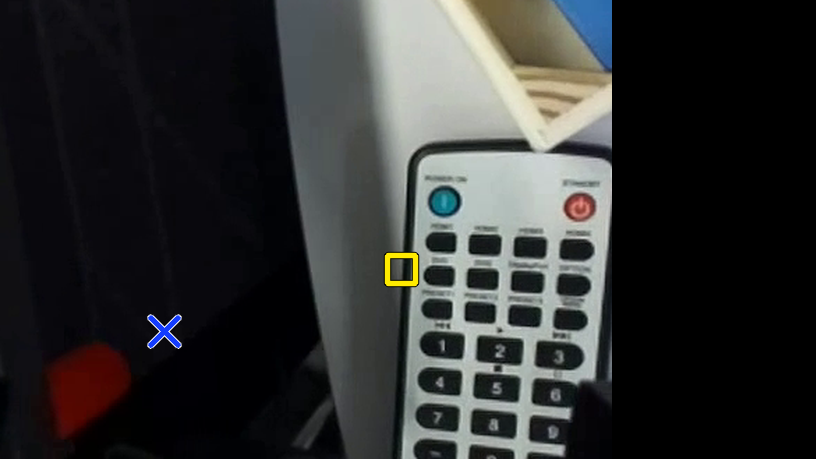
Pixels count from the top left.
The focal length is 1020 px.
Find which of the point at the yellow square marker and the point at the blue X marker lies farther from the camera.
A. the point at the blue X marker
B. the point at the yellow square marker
A
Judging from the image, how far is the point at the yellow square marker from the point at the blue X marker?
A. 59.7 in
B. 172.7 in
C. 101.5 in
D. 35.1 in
D
